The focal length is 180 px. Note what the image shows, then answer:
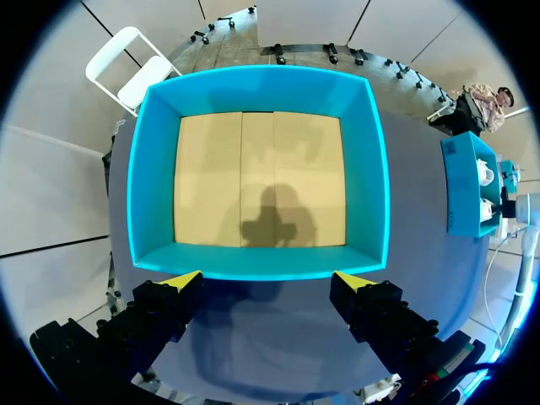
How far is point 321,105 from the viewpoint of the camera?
298mm

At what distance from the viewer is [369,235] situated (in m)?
0.249

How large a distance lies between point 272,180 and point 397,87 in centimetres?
193.6

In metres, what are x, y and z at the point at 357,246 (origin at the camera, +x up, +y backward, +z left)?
(-0.072, -0.288, -0.160)

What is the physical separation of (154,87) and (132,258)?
27.7cm

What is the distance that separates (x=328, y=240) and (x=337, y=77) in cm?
29.8

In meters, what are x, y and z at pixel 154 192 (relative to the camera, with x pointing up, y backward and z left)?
(0.024, -0.267, 0.199)

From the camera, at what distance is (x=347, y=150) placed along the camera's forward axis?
1.049ft

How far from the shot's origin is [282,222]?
33.8 cm

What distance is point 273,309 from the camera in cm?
34.3

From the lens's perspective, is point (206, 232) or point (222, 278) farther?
point (206, 232)

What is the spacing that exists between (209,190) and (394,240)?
0.433 metres

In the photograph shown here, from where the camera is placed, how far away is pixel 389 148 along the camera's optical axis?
1.133 feet

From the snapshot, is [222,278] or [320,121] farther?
[320,121]

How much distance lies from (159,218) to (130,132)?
11.20 inches

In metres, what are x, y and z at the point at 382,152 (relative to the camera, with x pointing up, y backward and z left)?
(0.076, -0.205, -0.160)

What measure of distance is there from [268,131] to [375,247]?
0.288 m

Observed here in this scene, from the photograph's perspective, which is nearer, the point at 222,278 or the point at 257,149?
the point at 222,278

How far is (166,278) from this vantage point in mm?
340

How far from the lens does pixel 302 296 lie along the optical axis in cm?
34.4

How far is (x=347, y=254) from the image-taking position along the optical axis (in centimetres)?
27.0
